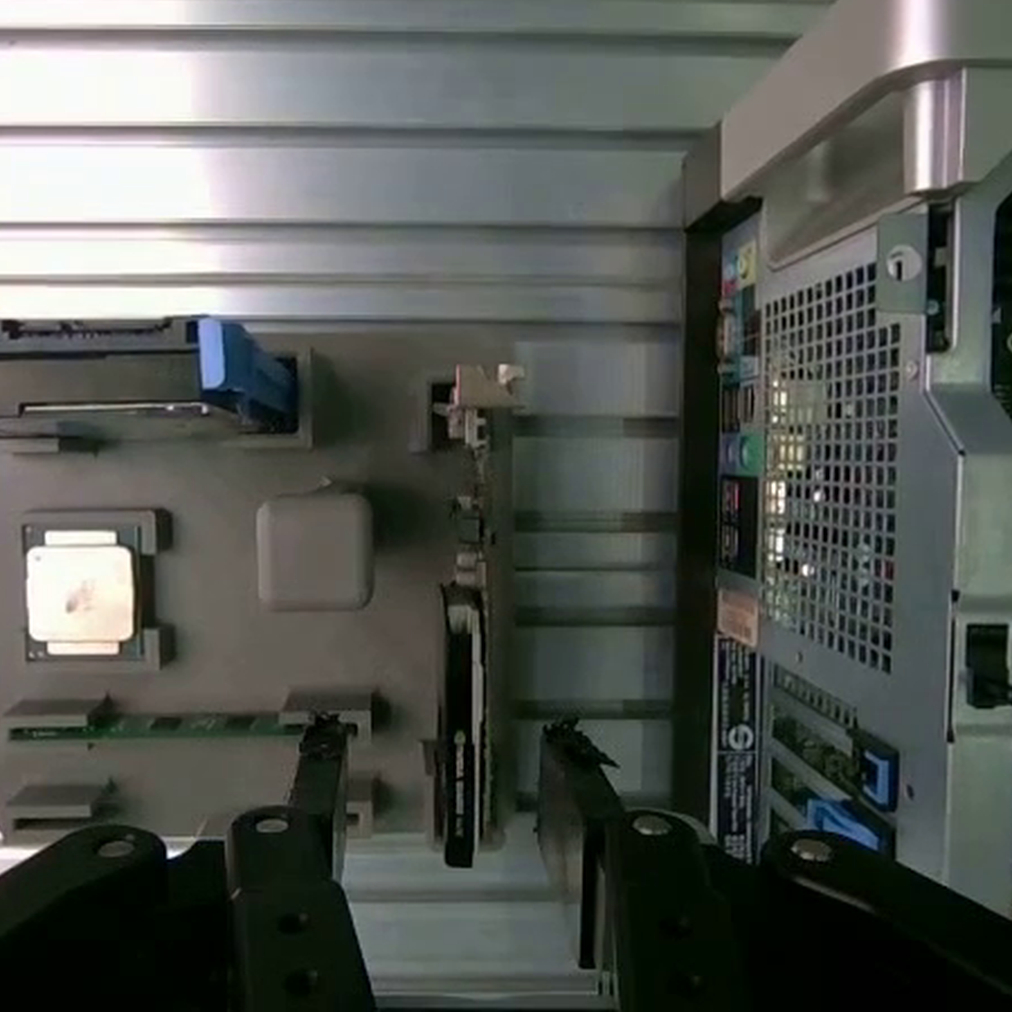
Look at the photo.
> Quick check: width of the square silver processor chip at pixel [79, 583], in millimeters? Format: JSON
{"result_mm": 44}
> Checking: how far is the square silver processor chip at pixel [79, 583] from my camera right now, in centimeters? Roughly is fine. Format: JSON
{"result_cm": 35}
